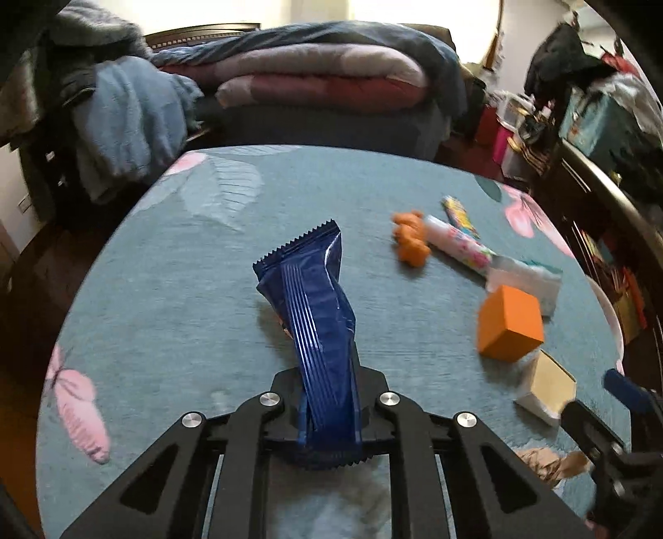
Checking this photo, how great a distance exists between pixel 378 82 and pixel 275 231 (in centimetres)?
43.9

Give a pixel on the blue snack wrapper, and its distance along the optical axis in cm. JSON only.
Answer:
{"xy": [315, 307], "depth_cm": 10.3}

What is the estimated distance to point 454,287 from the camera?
6.94 inches

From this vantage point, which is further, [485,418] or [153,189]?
[153,189]

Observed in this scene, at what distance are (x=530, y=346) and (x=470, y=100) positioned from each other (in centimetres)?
278.1

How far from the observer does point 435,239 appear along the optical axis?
0.189 m

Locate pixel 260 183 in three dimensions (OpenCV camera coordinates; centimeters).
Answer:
(-7.1, -10.6, 24.6)

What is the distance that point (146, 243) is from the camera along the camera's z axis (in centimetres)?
18.6

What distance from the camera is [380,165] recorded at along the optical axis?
290mm

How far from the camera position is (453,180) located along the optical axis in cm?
29.2

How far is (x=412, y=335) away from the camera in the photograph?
0.150 meters

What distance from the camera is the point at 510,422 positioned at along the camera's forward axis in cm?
11.2

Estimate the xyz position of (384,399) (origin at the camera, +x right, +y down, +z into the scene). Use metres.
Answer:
(0.018, 0.036, 0.074)

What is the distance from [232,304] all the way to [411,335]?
11.5 centimetres

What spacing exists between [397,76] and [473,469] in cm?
56.3

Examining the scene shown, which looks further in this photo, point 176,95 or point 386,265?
point 176,95

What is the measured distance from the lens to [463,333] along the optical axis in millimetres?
152

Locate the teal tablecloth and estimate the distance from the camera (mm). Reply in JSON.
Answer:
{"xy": [174, 290], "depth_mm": 158}

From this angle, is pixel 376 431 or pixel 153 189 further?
pixel 153 189

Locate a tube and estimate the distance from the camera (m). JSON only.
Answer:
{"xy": [460, 245], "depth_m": 0.179}
